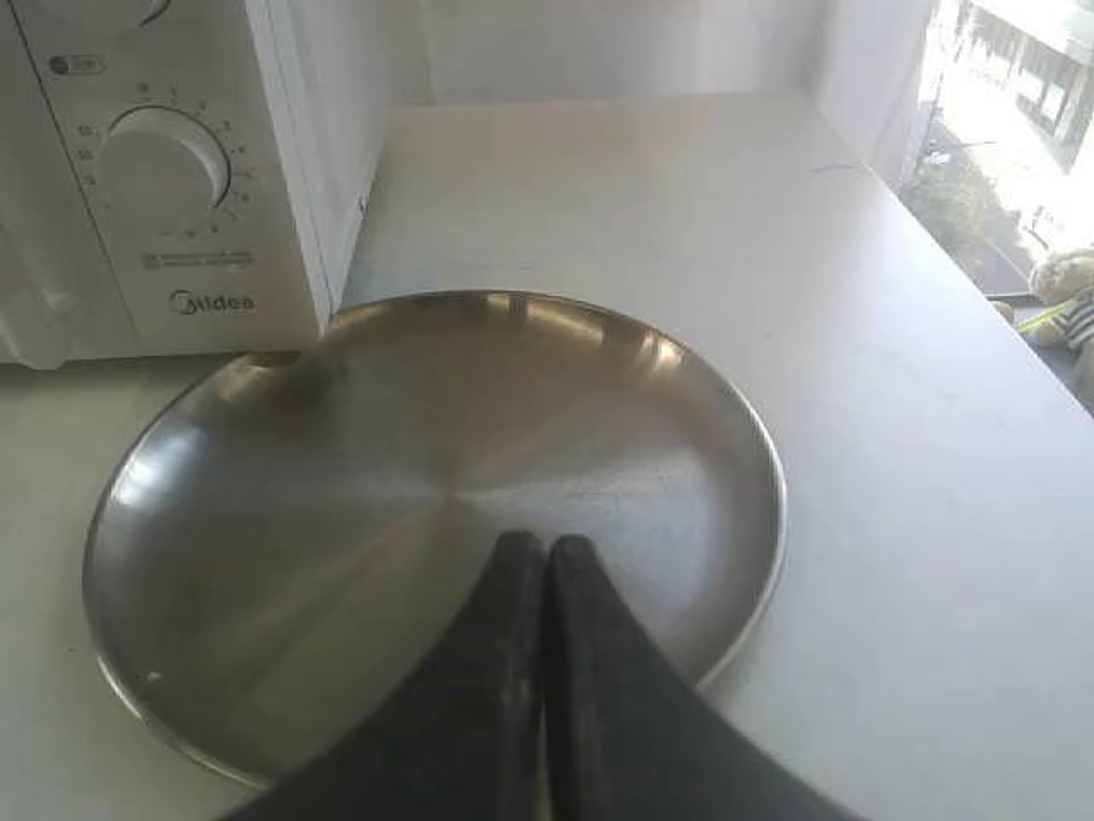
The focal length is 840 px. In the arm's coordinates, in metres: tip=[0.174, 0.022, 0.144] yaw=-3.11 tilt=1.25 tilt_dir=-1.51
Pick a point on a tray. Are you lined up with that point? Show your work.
Tray: at (344, 430)
Where the gripper would land if lowered straight down: below the image
Error right in the image ~ -0.099 m
Error up in the image ~ 0.207 m
Image right, in the arm's axes = (cos(yaw), sin(yaw)) = (cos(-3.11), sin(-3.11)) = (-1.000, -0.032)
Image up, in the arm's axes = (-sin(yaw), cos(yaw)) = (0.032, -1.000)
Move = error right * image right + error up * image up = -0.099 * (-1.000, -0.032) + 0.207 * (0.032, -1.000) = (0.106, -0.204) m
Goal = tip + move = (0.174, 0.022) + (0.106, -0.204) = (0.280, -0.182) m
Distance to move = sqrt(0.106**2 + (-0.204)**2) = 0.230 m
Lined up (within 0.02 m)? 0.230 >= 0.02, so no
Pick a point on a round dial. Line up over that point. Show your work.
Round dial: at (163, 171)
Where the gripper would land if lowered straight down: below the image
Error right in the image ~ -0.151 m
Error up in the image ~ 0.236 m
Image right, in the arm's axes = (cos(yaw), sin(yaw)) = (cos(-3.11), sin(-3.11)) = (-1.000, -0.032)
Image up, in the arm's axes = (-sin(yaw), cos(yaw)) = (0.032, -1.000)
Move = error right * image right + error up * image up = -0.151 * (-1.000, -0.032) + 0.236 * (0.032, -1.000) = (0.159, -0.231) m
Goal = tip + move = (0.174, 0.022) + (0.159, -0.231) = (0.333, -0.209) m
Distance to move = sqrt(0.159**2 + (-0.231)**2) = 0.280 m
Lined up to begin with (within 0.02 m)? 0.280 >= 0.02, so no
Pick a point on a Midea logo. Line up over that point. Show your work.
Midea logo: at (214, 303)
Where the gripper would land if lowered straight down: below the image
Error right in the image ~ -0.158 m
Error up in the image ~ 0.252 m
Image right, in the arm's axes = (cos(yaw), sin(yaw)) = (cos(-3.11), sin(-3.11)) = (-1.000, -0.032)
Image up, in the arm's axes = (-sin(yaw), cos(yaw)) = (0.032, -1.000)
Move = error right * image right + error up * image up = -0.158 * (-1.000, -0.032) + 0.252 * (0.032, -1.000) = (0.166, -0.247) m
Goal = tip + move = (0.174, 0.022) + (0.166, -0.247) = (0.340, -0.225) m
Distance to move = sqrt(0.166**2 + (-0.247)**2) = 0.298 m
Lined up to begin with (within 0.02 m)? 0.298 >= 0.02, so no
